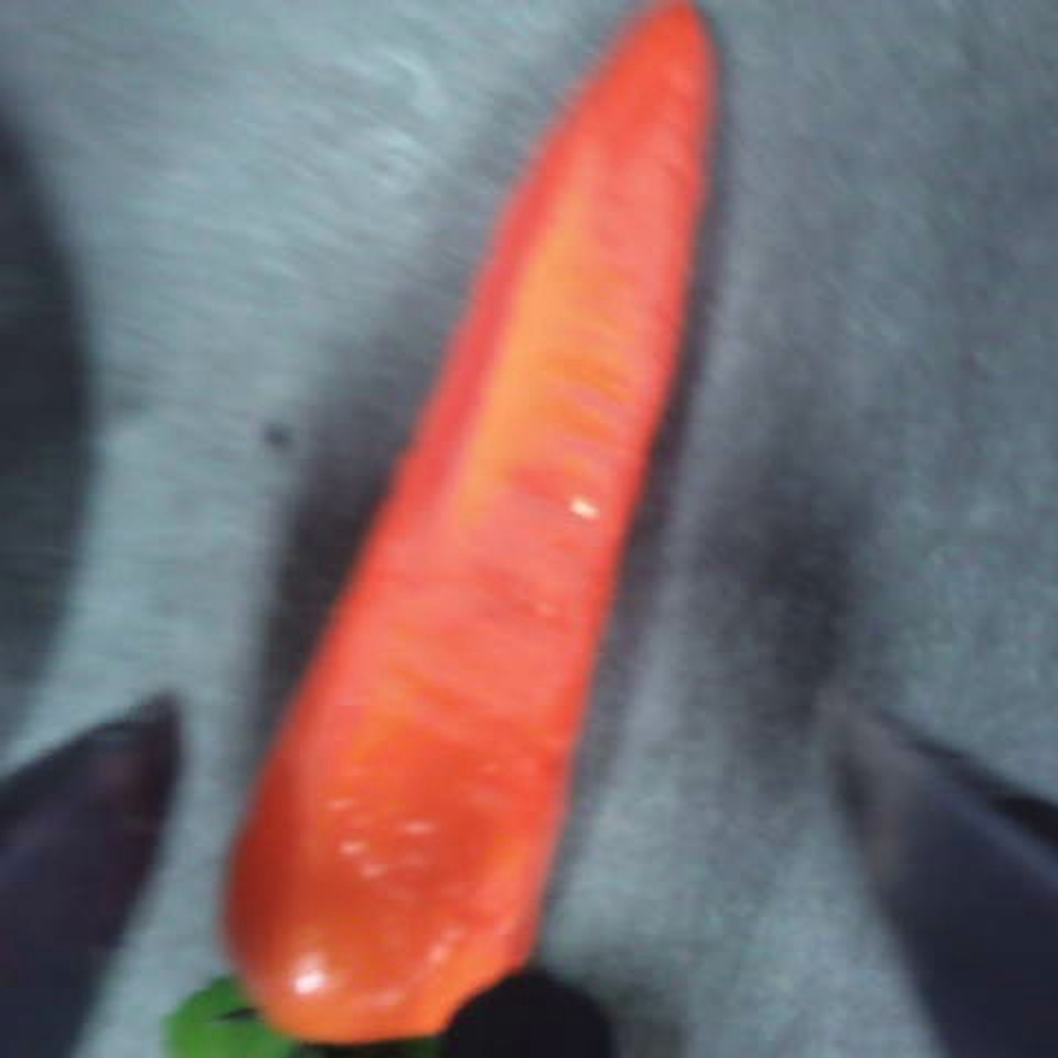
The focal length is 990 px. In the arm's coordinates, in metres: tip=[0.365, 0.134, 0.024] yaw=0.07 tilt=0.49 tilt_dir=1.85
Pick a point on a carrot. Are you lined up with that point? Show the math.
Carrot: pixel (494, 594)
Where the gripper would land: (510, 717)
Offset right in the picture ≈ 0.000 m
Offset up in the picture ≈ 0.016 m
Picture right, in the arm's axes = (cos(yaw), sin(yaw)) = (cos(0.07), sin(0.07)) = (0.998, 0.070)
Picture up, in the arm's axes = (-sin(yaw), cos(yaw)) = (-0.070, 0.998)
Move = offset right × picture right + offset up × picture up = 0.000 × (0.998, 0.070) + 0.016 × (-0.070, 0.998) = (-0.001, 0.016) m
Goal = tip + move = (0.365, 0.134) + (-0.001, 0.016) = (0.364, 0.150) m
Length of the move = √((-0.001)² + 0.016²) = 0.016 m
Lined up (within 0.02 m)? 0.016 < 0.02, so yes
